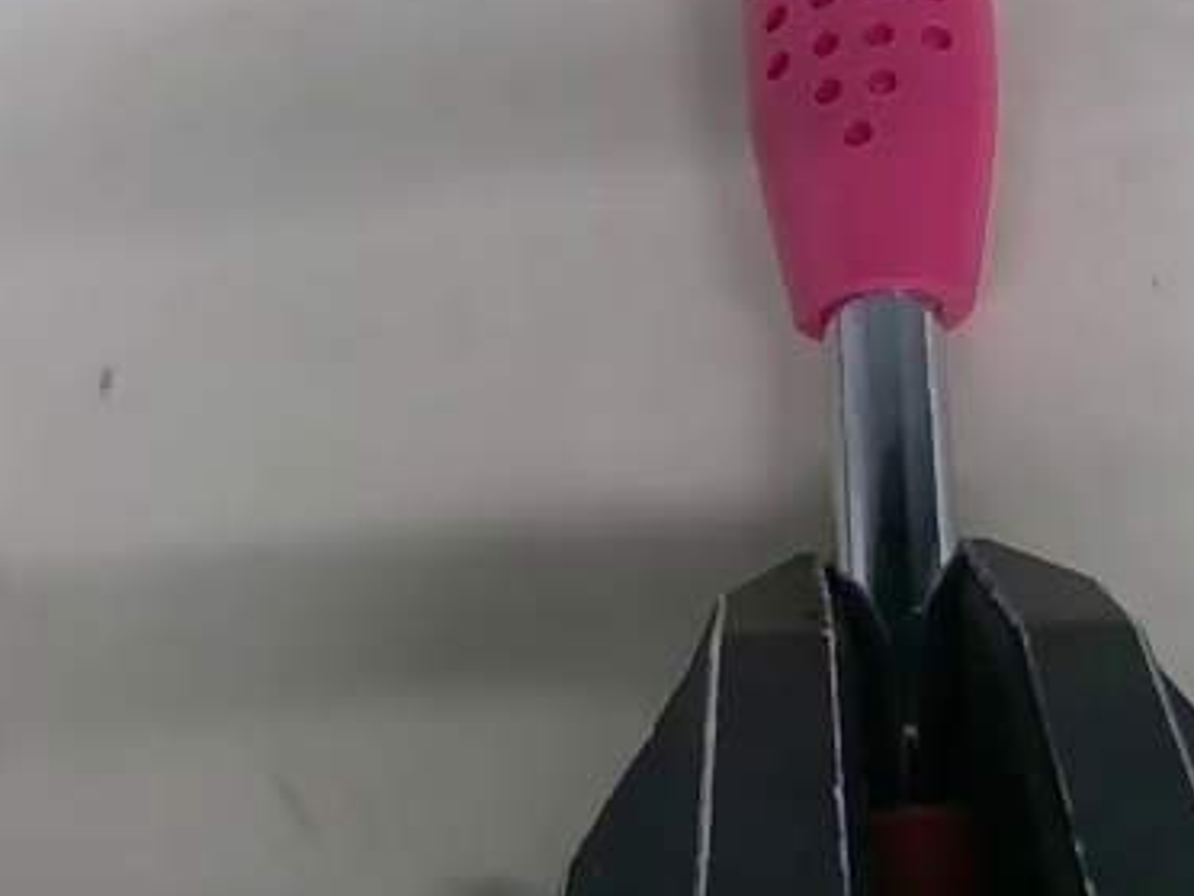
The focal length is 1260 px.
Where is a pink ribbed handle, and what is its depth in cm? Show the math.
Location: (871, 27)
Opposite edges: (750, 41), (994, 33)
Apparent span = sqrt((994 - 750)**2 + (41 - 33)**2) = 244 px
True span ~ 2.1 cm
Depth = focal length * true span / apparent span = 1260 * 2.1 / 244 = 10.8 cm
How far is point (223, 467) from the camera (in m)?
0.115
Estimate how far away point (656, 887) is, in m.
0.062
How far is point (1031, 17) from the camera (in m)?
0.121
